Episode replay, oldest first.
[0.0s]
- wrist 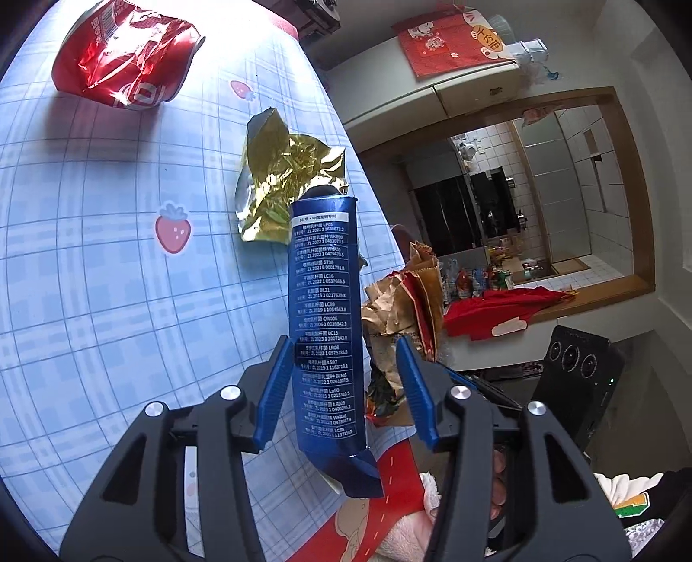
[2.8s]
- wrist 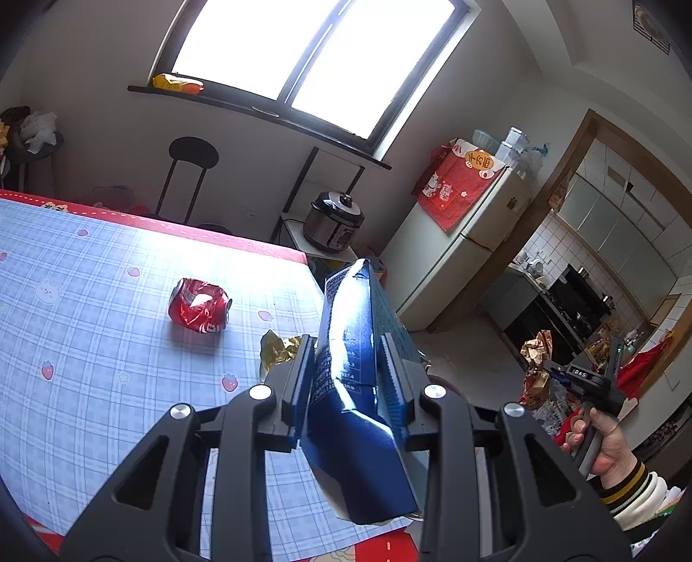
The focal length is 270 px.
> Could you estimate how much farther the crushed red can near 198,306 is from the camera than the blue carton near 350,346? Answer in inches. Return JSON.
{"estimate_in": 10.0}
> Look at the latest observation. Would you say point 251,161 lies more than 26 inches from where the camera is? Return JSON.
{"estimate": true}
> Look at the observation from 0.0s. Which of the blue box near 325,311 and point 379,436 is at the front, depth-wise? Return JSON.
{"estimate": "blue box near 325,311"}
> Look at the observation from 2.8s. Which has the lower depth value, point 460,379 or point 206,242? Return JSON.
{"estimate": "point 206,242"}
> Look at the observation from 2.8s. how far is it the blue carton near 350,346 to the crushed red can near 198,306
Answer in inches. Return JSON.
{"estimate_in": 13.5}
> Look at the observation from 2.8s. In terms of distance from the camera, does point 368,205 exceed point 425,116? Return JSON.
{"estimate": true}
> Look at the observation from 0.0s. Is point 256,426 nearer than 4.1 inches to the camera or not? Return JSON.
{"estimate": true}
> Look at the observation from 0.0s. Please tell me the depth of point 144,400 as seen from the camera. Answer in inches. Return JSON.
{"estimate_in": 3.7}
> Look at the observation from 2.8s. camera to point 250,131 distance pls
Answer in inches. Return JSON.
{"estimate_in": 43.1}
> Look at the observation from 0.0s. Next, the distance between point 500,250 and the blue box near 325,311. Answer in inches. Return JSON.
{"estimate_in": 136.3}
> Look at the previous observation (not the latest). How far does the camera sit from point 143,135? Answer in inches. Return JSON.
{"estimate_in": 4.3}
